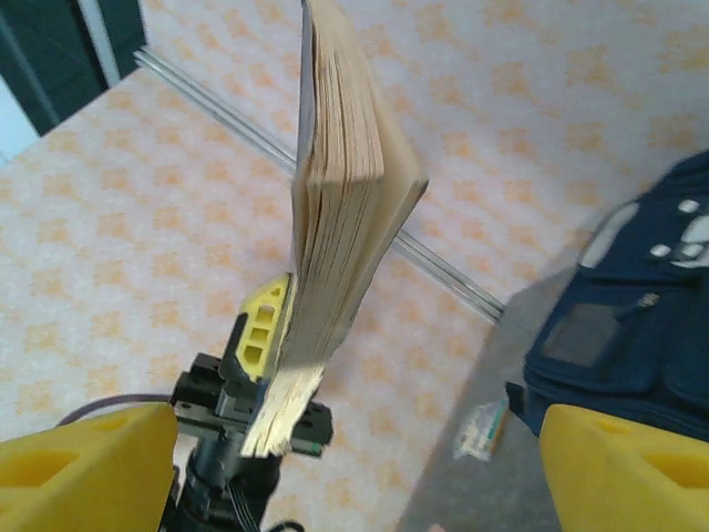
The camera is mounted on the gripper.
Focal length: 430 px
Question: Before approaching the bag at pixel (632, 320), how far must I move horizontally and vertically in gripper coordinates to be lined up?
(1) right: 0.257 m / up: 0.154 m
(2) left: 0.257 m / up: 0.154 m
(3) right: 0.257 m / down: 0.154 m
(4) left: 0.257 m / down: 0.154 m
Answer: 3

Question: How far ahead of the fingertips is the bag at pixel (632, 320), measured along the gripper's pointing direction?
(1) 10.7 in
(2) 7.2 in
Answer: 1

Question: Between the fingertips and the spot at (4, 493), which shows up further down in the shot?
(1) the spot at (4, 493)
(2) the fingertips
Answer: 1

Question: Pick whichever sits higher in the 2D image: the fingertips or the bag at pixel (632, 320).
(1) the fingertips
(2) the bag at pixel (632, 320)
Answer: 2

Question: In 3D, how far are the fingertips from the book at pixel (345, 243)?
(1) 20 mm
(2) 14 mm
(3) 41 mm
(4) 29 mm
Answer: 3

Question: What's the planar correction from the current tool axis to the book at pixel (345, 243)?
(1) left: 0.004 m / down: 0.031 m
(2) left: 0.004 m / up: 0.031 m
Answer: 2

